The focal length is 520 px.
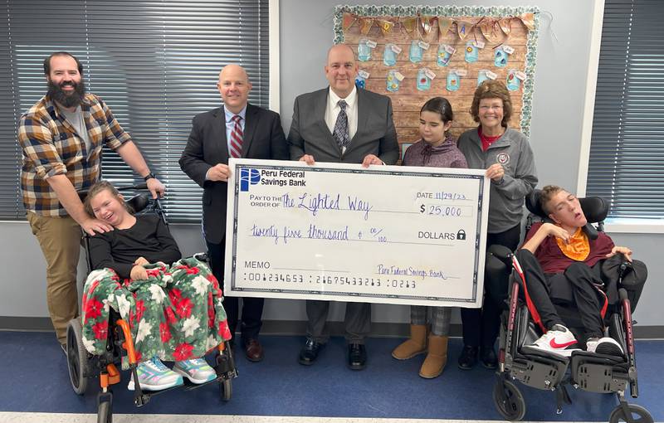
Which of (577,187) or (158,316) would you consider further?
(577,187)

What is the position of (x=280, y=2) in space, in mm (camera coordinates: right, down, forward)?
(-318, -1284, 3166)

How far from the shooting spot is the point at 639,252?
345 centimetres

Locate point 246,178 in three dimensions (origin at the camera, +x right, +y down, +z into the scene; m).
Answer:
(-0.47, -0.18, 2.81)

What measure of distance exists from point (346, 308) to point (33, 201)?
1.93 metres

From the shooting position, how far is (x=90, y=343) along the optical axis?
7.52 feet

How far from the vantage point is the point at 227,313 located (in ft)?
10.4

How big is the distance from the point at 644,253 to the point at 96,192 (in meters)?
3.42

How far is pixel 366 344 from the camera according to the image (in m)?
3.39

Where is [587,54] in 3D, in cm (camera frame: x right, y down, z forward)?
(158, -97, 320)

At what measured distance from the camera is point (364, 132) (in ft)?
9.48

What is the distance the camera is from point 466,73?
3.20 m

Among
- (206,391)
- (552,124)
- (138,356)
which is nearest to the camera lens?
(138,356)

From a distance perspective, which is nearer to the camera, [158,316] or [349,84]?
[158,316]

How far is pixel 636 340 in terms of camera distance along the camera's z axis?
3508mm

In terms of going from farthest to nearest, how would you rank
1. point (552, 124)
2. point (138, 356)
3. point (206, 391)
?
1. point (552, 124)
2. point (206, 391)
3. point (138, 356)

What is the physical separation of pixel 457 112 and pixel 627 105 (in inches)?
44.1

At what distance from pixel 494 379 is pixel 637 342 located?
1252 millimetres

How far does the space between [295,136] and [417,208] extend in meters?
0.83

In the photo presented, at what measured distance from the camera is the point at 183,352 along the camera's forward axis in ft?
7.97

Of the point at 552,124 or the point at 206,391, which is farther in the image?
the point at 552,124

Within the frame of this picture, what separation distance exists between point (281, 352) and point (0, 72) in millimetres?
2515

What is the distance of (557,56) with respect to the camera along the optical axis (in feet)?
10.5
